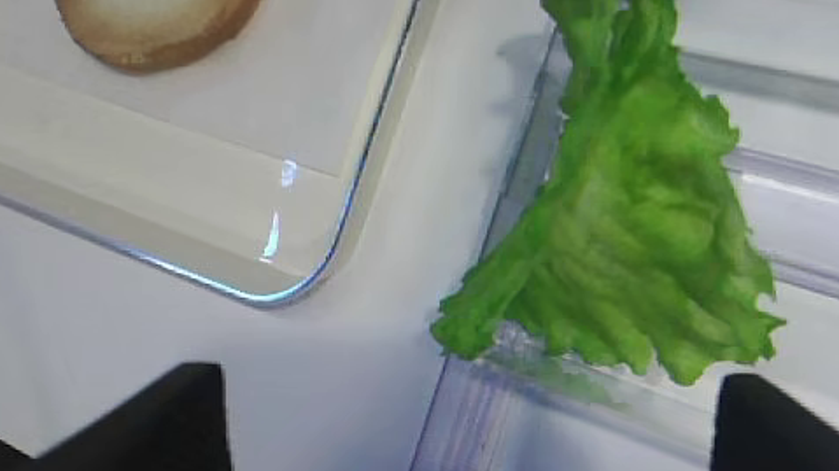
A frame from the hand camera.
Figure out the distance from the fingertips to the lettuce.
A: 8.1 inches
B: 3.8 inches
B
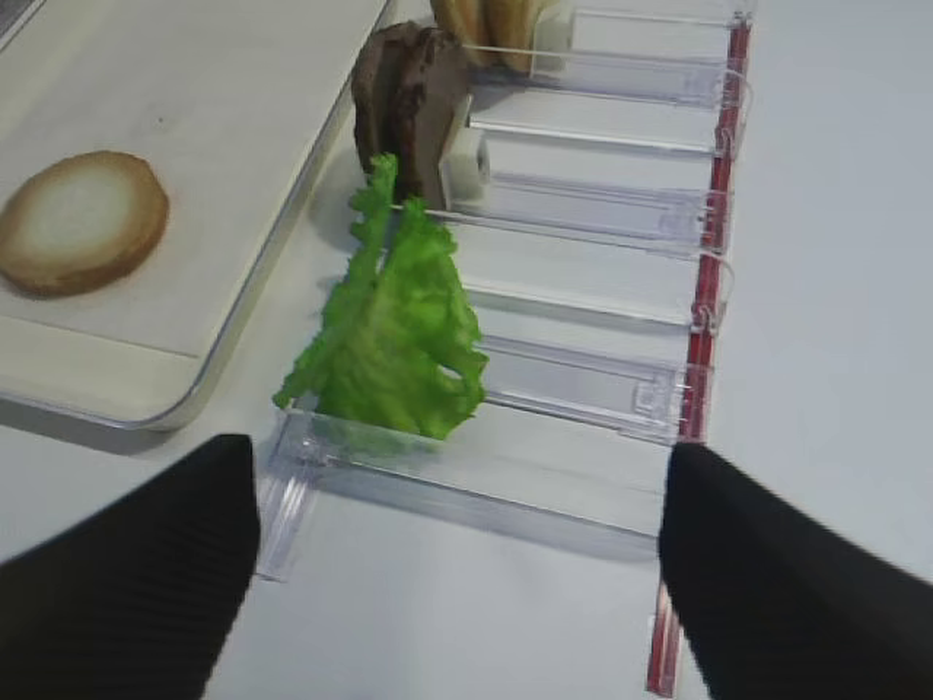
Figure out the distance from the fingertips to the lettuce.
A: 52.1 inches
B: 13.6 inches
C: 26.6 inches
D: 6.9 inches
D
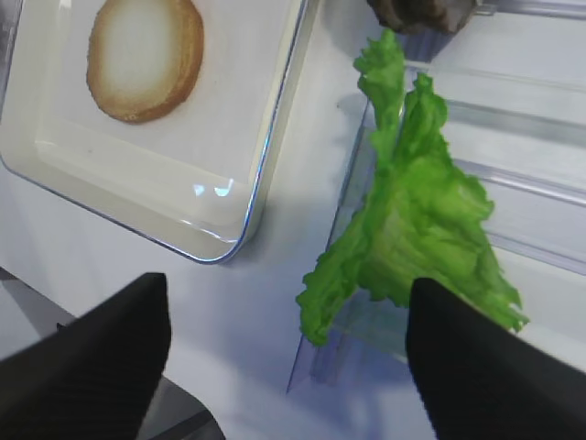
Figure out the distance from the fingertips to the lettuce.
A: 2.1 inches
B: 1.1 inches
A
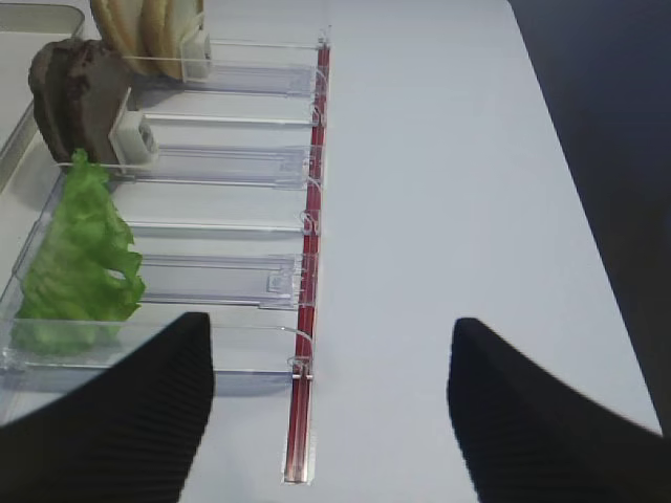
Figure out the distance from the fingertips to the lettuce.
A: 8.0 inches
B: 3.8 inches
A
